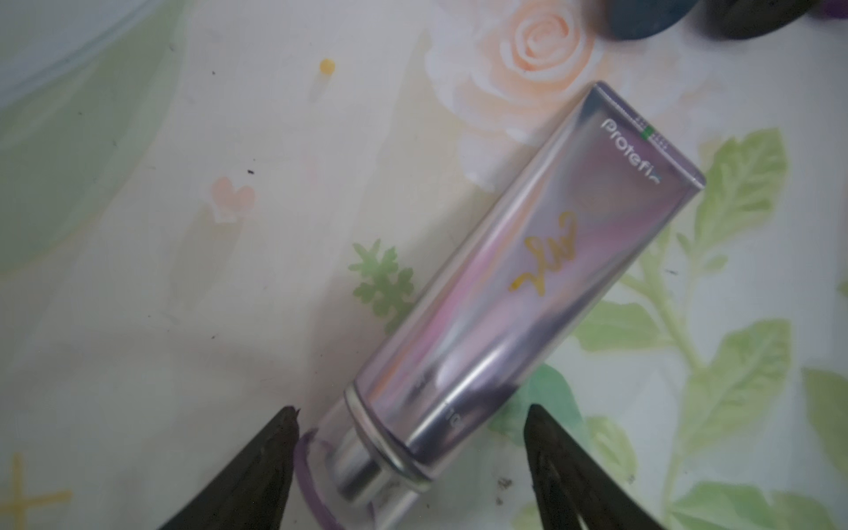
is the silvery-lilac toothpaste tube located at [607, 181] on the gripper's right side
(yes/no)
yes
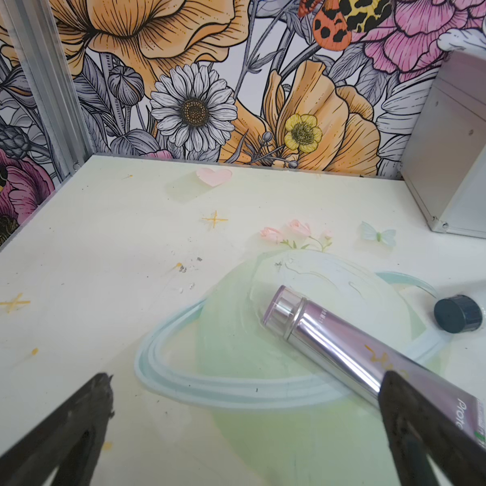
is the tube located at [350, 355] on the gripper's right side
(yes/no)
yes
